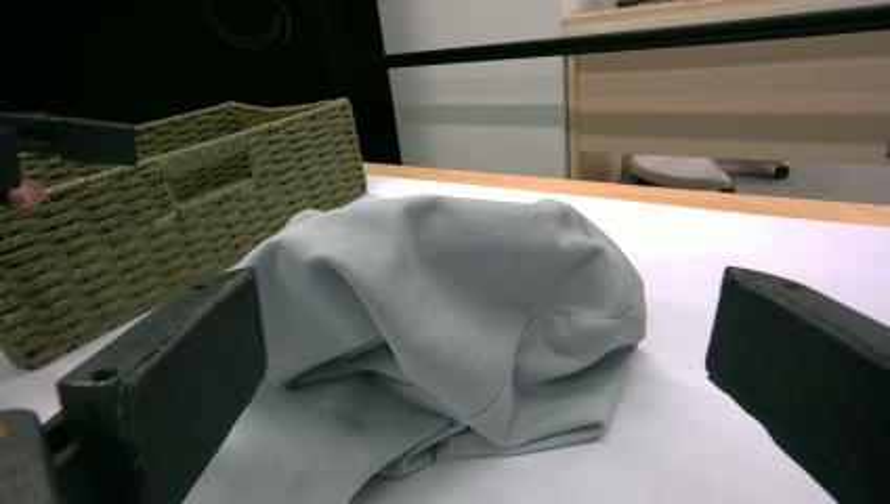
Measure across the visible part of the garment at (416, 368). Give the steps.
True size ~ 13.4 cm
Edge pixels: (416, 196), (416, 471)
Size in the image = 471 - 196 = 275 px
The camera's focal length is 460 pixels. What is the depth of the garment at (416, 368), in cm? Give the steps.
Distance = focal length * true size / size in the image = 460 * 13.4 / 275 = 22.4 cm
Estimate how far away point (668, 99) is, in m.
1.357
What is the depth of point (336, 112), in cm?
52.8
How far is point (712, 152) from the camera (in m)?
1.361
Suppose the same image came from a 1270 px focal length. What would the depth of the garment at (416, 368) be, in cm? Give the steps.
Distance = focal length * true size / size in the image = 1270 * 13.4 / 275 = 61.9 cm
